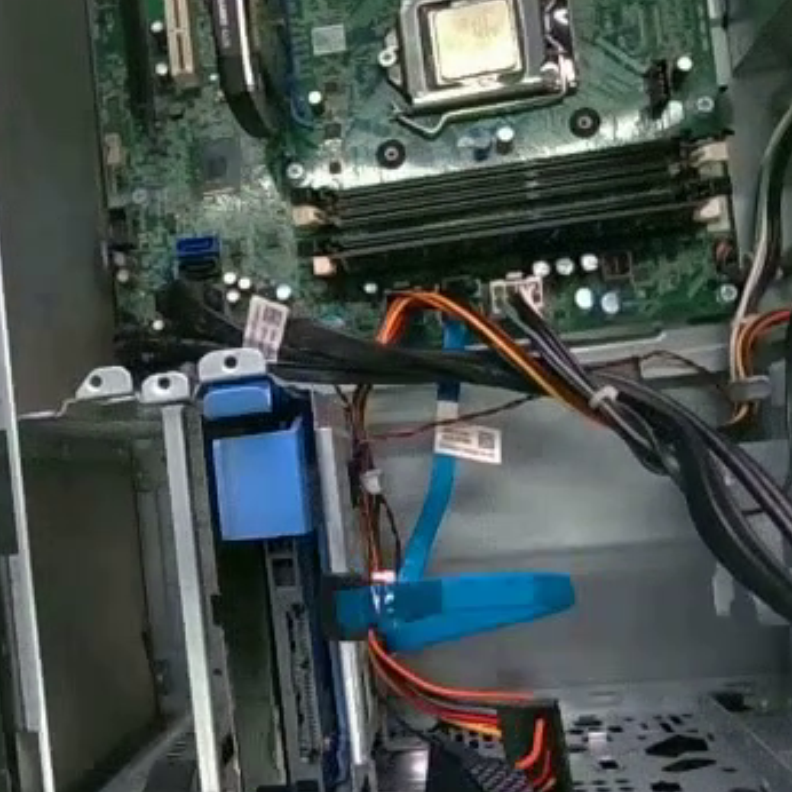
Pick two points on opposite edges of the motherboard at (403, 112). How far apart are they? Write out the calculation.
Actual span ≈ 25.1 cm
Endpoints: (99, 112), (726, 112)
Span in the image = 726 - 99 = 627 px
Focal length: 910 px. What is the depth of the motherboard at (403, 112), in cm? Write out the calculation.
Depth = focal length × actual span / span in the image = 910 × 25.1 / 627 = 36.4 cm
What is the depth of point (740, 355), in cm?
32.1
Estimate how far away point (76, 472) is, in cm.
33.1
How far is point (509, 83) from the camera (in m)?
0.35
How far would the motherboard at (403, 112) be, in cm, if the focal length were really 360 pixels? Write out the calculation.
Depth = focal length × actual span / span in the image = 360 × 25.1 / 627 = 14.4 cm
